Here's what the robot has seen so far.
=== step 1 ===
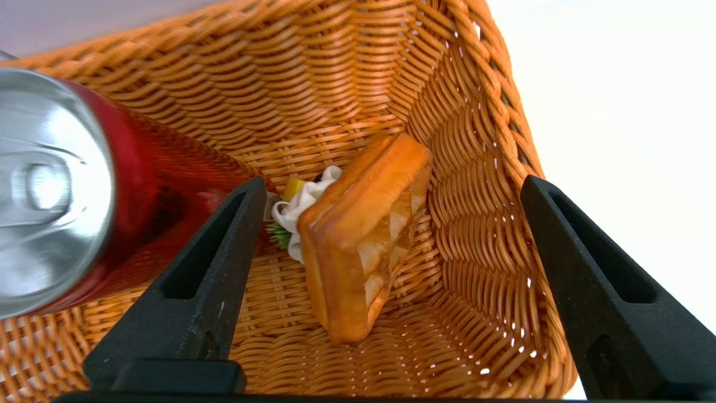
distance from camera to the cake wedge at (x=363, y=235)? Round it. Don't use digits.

Seventeen centimetres

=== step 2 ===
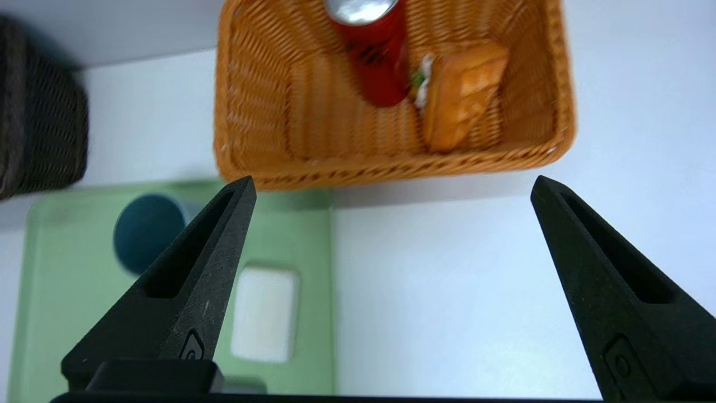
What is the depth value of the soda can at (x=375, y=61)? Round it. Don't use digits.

Twenty-nine centimetres

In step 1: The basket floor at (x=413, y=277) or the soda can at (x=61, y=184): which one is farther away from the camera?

The basket floor

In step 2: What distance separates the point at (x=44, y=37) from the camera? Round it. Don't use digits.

Forty-one centimetres

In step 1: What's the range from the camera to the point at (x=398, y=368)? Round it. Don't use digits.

Eighteen centimetres

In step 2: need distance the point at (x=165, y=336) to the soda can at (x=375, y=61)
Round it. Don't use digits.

Twenty-seven centimetres

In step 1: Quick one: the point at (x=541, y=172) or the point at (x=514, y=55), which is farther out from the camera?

The point at (x=514, y=55)

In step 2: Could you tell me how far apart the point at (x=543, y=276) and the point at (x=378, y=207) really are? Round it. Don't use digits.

Seventeen centimetres

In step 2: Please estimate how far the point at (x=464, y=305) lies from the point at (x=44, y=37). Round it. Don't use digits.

Fifty-four centimetres

